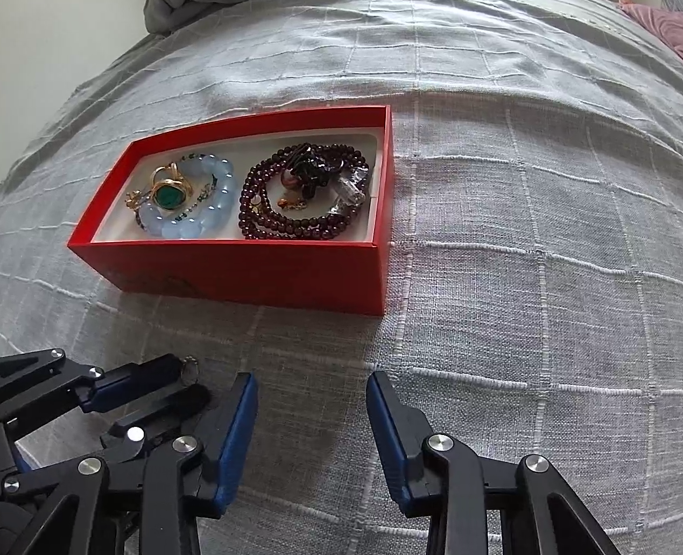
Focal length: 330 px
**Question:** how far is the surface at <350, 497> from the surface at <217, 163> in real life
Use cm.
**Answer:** 17.9

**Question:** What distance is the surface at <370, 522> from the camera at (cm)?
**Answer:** 10.8

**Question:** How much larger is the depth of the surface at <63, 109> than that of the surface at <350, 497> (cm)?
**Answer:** 41.1

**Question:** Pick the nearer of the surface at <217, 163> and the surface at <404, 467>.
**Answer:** surface at <404, 467>

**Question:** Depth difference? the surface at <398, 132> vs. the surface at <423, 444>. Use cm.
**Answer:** 14.5

